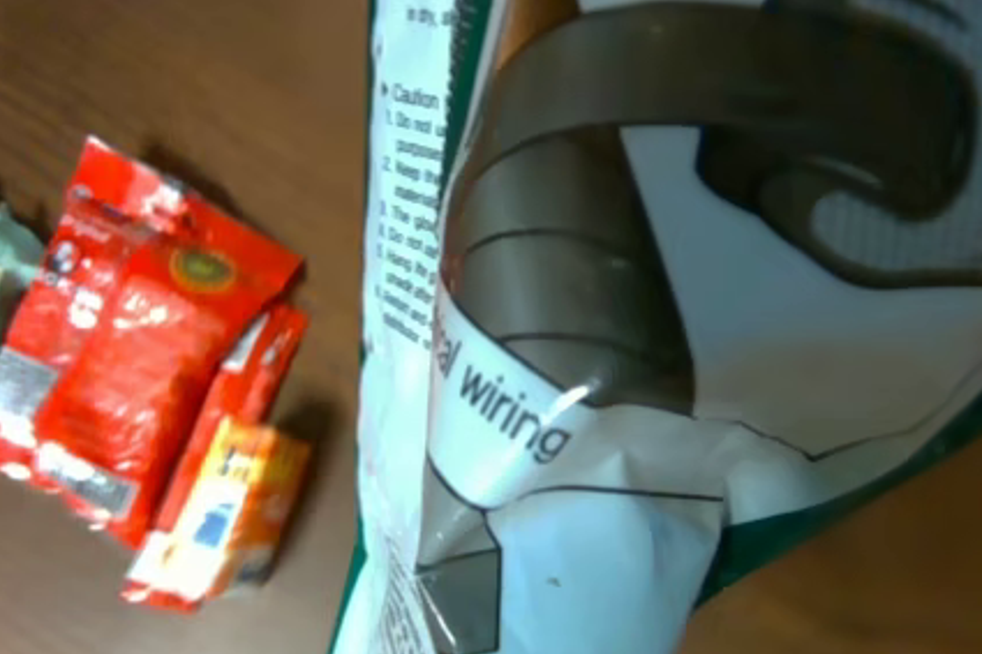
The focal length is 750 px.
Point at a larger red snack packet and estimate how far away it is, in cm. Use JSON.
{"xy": [206, 271], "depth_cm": 35.5}
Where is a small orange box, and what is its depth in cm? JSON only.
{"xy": [206, 560], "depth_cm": 30.8}
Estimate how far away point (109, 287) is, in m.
0.34
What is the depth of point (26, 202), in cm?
38.6
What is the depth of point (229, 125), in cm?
39.7
